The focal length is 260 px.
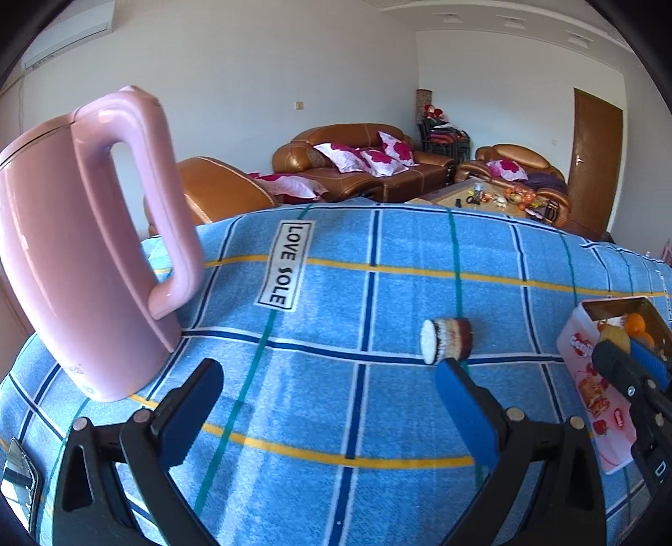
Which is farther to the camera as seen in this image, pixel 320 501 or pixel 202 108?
pixel 202 108

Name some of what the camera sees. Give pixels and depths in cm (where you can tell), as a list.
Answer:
- pink kettle (84, 261)
- small cylindrical jar (447, 339): 15.8 cm
- box (578, 340)
- cloth (336, 294): 21.3 cm

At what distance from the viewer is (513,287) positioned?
19.9cm

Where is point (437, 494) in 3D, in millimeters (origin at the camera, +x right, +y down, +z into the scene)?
(60, 114, 98)

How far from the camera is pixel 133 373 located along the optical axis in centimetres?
15.4

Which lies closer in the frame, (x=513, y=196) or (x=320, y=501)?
(x=320, y=501)

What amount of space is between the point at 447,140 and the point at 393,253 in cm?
368.9

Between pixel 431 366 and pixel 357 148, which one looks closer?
pixel 431 366

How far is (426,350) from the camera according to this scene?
0.566 ft

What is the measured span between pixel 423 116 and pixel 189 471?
4.256m

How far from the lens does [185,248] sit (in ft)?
0.481

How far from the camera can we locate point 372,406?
0.150 meters

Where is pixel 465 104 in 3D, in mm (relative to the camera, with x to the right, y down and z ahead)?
(2113, -2822, 2795)

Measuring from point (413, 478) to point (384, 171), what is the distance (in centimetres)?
233.8

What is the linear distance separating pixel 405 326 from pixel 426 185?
8.528 feet

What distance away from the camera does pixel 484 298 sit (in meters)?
0.199

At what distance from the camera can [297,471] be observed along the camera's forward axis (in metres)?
0.116

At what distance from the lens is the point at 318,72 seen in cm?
197.9
